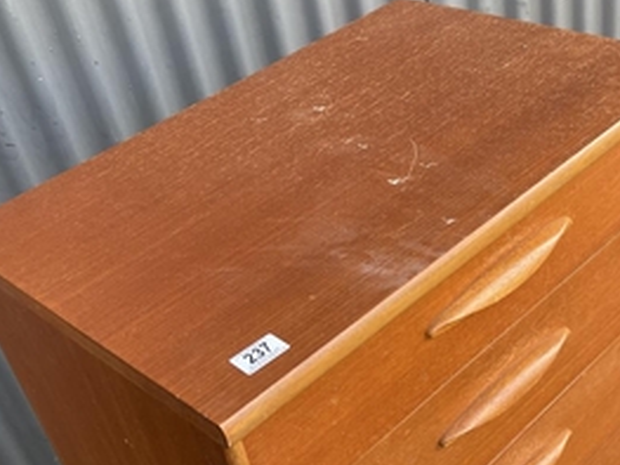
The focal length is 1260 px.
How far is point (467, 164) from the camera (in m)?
1.167
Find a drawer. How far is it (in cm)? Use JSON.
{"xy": [451, 433], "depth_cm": 117.3}
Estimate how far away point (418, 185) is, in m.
1.157
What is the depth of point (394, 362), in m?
1.096
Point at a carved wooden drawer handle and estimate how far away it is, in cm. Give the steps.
Pixel: (503, 277)
Edges: (430, 336), (569, 220)
Span in pixels = √((569 − 430)² + (336 − 220)²) = 181 px
Actual span ≈ 16.5 cm
Distance from the camera = focal length × actual span ÷ span in pixels = 1260 × 16.5 ÷ 181 = 114.9 cm
